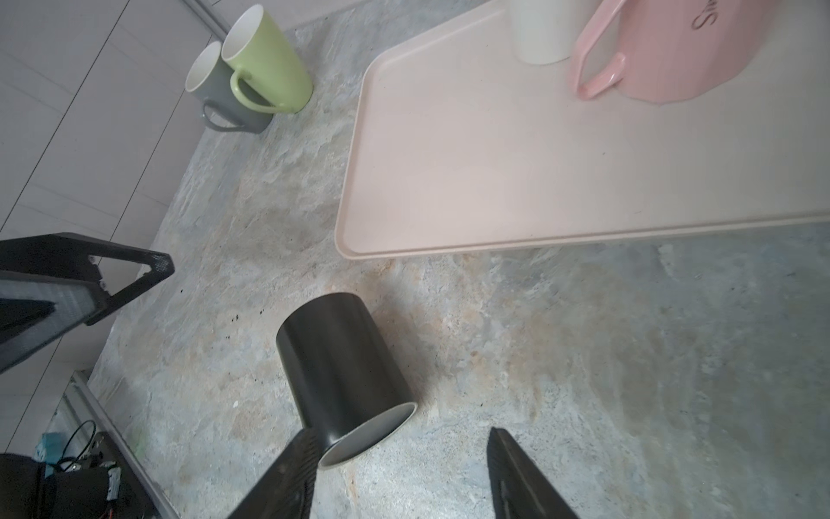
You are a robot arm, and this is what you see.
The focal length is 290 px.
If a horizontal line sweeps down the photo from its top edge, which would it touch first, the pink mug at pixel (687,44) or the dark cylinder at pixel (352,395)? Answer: The pink mug.
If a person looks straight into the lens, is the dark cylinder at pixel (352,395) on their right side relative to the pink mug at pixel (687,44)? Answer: Yes.
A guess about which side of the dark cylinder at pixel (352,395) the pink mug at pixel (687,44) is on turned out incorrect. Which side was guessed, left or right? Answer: Left.
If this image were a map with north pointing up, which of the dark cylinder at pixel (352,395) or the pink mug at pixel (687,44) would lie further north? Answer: The pink mug.
